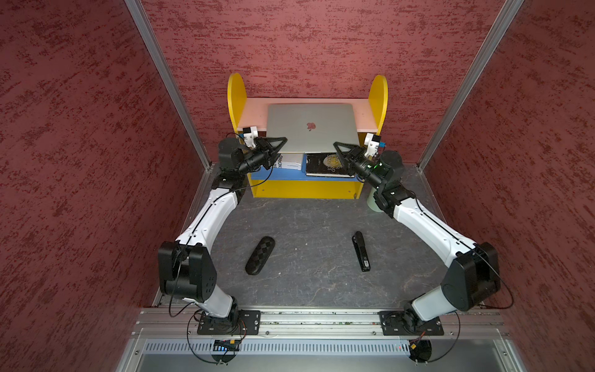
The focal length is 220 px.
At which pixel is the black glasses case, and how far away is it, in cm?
(262, 253), 87.5 cm
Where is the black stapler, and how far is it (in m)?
(358, 238), 0.901 m
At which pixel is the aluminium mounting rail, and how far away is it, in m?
(464, 322), 0.788 m
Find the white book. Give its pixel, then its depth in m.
(287, 165), 0.998 m
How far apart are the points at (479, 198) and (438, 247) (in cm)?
54.4
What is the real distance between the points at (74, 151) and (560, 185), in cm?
123.9
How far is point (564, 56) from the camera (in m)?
0.589
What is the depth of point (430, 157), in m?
1.199
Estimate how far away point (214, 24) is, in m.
0.763
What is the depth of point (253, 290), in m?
0.826
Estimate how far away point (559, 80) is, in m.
0.595
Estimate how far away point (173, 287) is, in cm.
45.2
